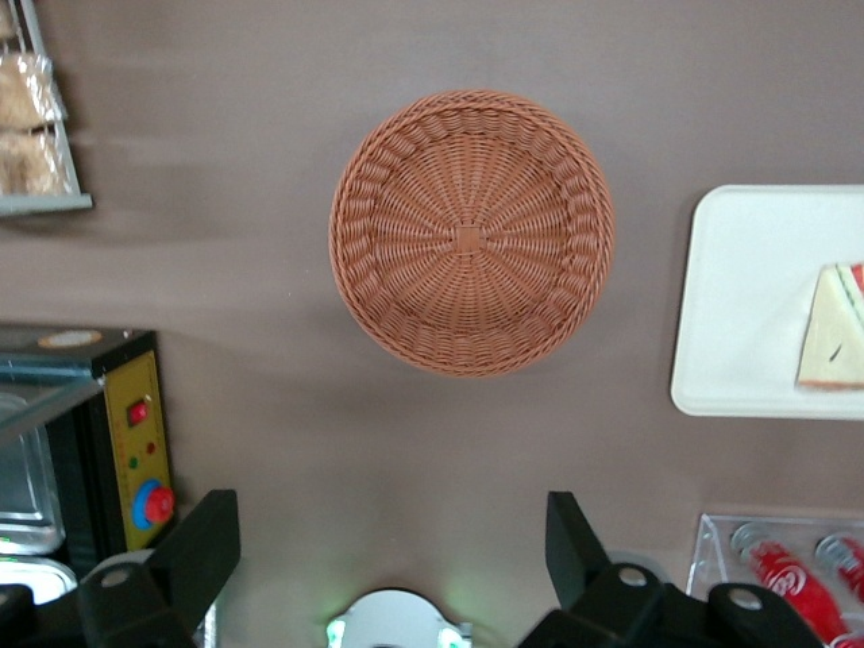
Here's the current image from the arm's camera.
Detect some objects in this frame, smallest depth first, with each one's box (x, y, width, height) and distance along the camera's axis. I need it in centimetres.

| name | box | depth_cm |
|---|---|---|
| black toaster oven | [0, 324, 174, 254] | 55.0 |
| packaged bread | [0, 132, 72, 64] | 56.4 |
| round wicker basket | [329, 90, 285, 287] | 57.7 |
| white rectangular tray | [671, 185, 193, 235] | 58.1 |
| red soda bottle | [732, 522, 132, 126] | 60.3 |
| packaged bread | [796, 263, 68, 127] | 60.4 |

